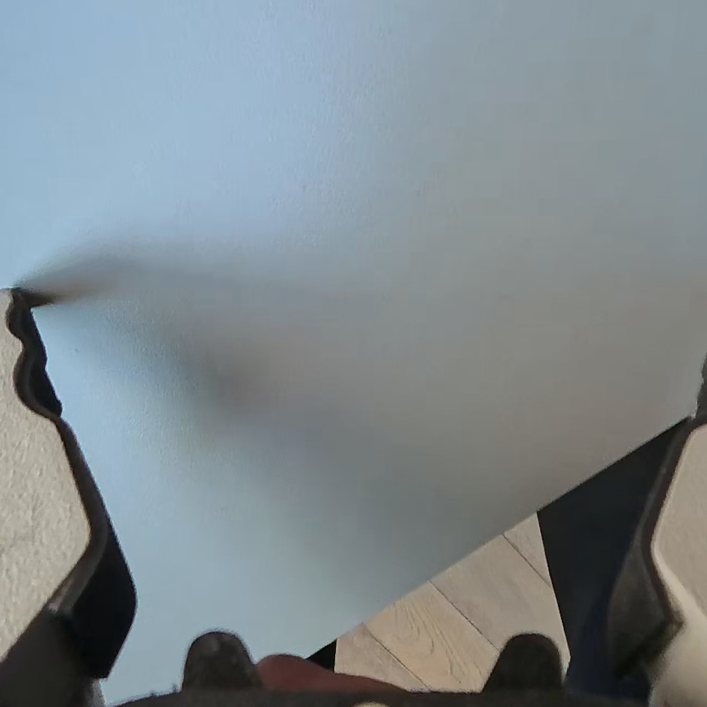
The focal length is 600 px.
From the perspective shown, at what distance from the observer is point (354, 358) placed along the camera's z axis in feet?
0.47

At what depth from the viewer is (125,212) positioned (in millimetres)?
133

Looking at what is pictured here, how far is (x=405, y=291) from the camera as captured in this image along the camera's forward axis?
0.450 ft

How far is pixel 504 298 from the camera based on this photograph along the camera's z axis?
13.7cm

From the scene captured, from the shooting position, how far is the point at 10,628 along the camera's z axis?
65mm

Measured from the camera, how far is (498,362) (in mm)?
143

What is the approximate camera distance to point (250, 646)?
0.18m

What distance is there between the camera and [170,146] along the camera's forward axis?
0.417ft
